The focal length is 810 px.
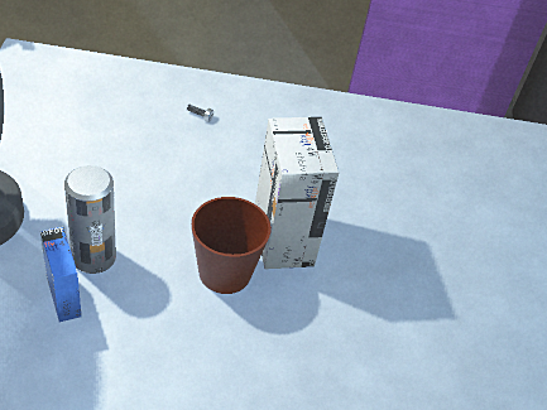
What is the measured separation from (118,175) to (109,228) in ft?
0.565

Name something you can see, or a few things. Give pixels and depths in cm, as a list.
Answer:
- cup (230,236): 96.1 cm
- box (296,189): 87.6 cm
- can (91,218): 85.9 cm

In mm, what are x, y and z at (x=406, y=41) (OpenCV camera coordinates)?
(384, -479, 2439)

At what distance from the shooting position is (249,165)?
1090mm

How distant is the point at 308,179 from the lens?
867mm

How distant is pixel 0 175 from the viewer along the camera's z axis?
974 millimetres

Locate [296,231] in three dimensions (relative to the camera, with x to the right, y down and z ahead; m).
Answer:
(0.026, 0.030, 0.928)

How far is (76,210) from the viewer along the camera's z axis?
2.794 ft

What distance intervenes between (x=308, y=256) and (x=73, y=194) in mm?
292

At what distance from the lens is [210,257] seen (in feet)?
2.891

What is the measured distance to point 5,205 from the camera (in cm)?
94.3

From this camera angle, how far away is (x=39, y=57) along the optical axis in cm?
119.5

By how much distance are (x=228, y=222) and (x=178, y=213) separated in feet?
0.312

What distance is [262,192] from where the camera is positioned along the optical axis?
3.171 ft

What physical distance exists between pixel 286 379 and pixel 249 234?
176 millimetres
